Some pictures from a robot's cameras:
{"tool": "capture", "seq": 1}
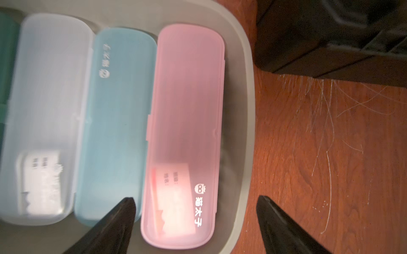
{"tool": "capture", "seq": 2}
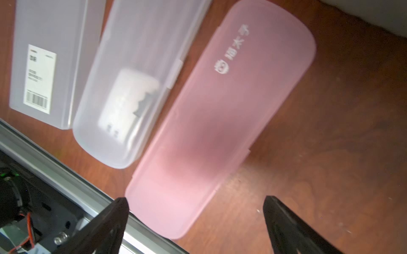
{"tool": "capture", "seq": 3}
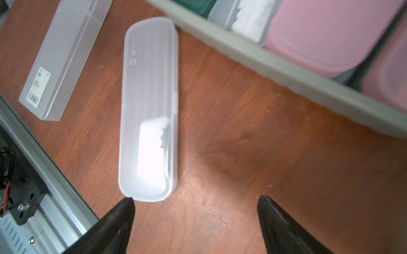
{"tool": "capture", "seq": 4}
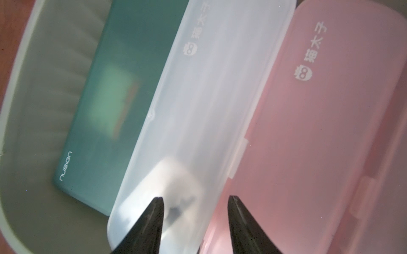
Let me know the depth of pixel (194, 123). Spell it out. twelve centimetres
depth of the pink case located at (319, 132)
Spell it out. ten centimetres
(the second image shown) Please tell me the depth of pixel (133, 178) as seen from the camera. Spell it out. sixteen centimetres
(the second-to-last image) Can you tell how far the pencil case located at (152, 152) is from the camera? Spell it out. eighteen centimetres
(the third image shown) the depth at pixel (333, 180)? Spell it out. fourteen centimetres
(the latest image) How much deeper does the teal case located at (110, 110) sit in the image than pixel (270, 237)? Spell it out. three centimetres
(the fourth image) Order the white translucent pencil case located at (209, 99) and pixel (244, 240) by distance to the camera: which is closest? pixel (244, 240)
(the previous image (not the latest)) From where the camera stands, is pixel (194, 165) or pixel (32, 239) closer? pixel (194, 165)
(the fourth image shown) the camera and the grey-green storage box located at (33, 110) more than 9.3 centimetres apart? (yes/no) yes
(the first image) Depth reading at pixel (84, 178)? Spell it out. sixteen centimetres
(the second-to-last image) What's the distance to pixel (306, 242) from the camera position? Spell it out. six centimetres
